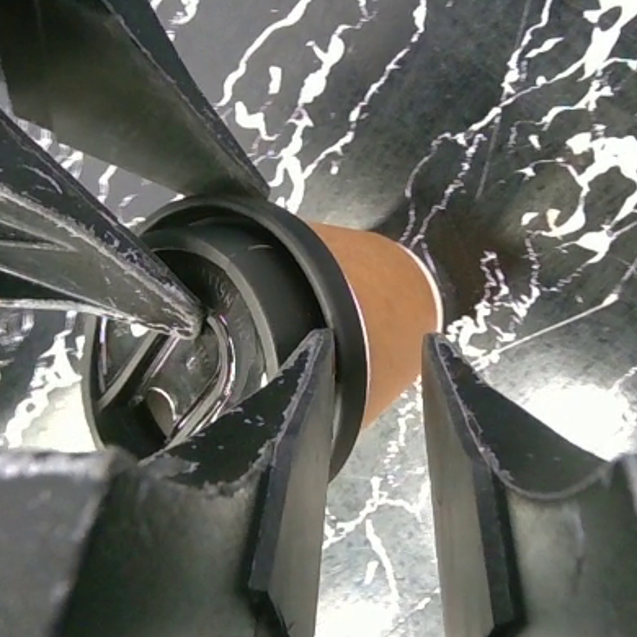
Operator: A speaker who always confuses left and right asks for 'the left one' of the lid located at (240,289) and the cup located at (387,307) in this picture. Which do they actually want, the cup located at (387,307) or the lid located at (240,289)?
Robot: the cup
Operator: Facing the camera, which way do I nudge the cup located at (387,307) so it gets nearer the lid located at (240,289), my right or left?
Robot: right
